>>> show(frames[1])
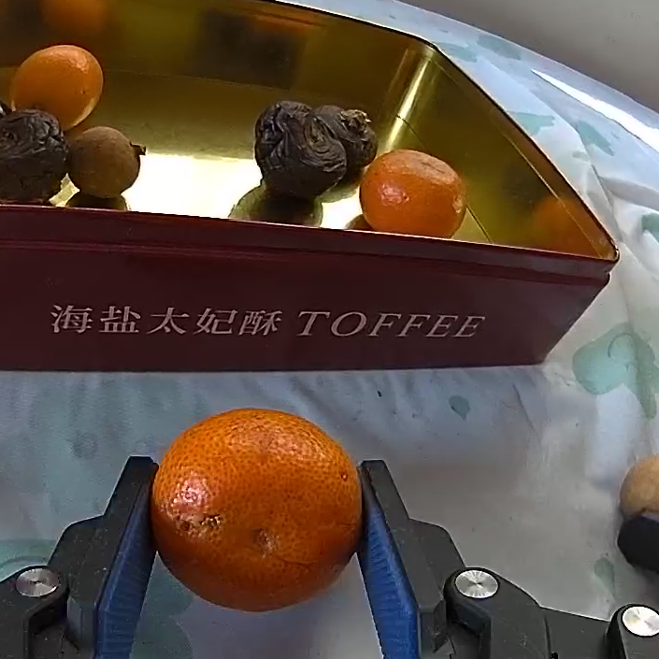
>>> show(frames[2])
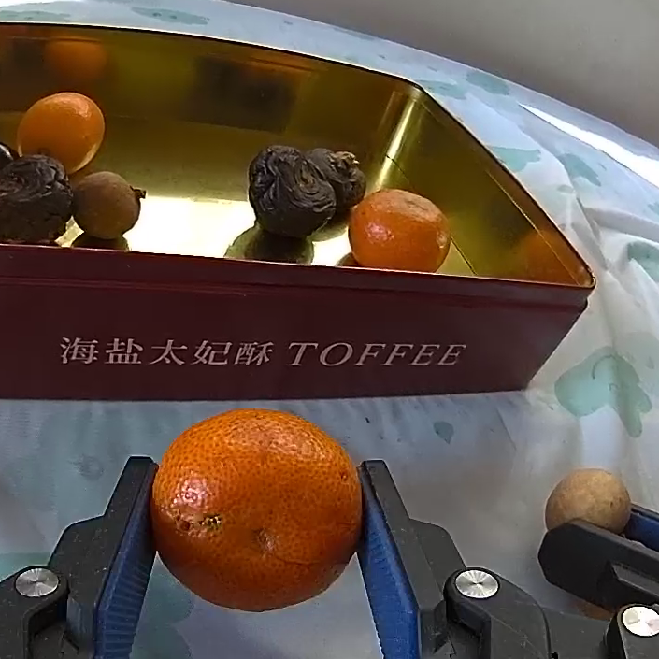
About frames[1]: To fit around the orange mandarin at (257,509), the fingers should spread 0.040 m.
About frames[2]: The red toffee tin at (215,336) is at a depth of 0.146 m.
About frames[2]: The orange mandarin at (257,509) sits 0.098 m from the camera.
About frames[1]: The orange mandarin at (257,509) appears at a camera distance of 0.097 m.
